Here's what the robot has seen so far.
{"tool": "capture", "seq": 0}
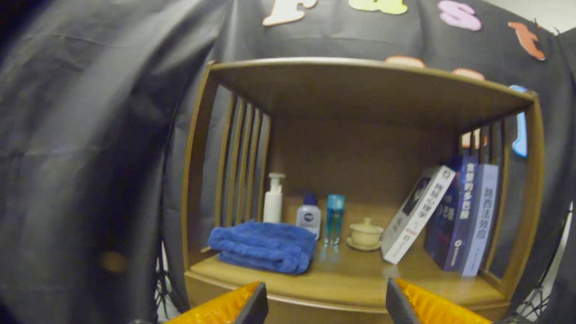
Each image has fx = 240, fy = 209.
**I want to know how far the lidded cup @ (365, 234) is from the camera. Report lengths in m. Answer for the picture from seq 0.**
0.497

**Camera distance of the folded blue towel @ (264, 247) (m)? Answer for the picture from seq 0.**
0.377

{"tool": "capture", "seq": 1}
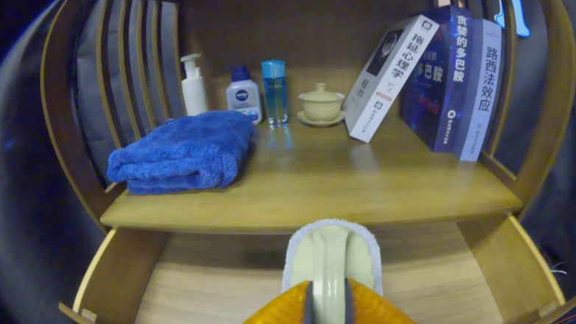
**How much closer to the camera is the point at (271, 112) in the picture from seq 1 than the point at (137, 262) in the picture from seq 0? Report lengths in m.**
0.219

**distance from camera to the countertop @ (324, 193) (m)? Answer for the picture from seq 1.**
0.247

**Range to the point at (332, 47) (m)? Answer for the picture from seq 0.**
0.740

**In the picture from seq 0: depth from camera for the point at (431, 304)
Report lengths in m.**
0.086

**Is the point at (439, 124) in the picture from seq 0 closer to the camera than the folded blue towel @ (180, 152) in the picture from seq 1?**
No

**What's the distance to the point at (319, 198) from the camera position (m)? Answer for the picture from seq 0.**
0.651

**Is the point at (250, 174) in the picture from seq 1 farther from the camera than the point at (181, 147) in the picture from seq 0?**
No

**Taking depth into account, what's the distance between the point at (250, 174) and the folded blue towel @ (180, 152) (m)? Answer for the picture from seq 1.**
0.091

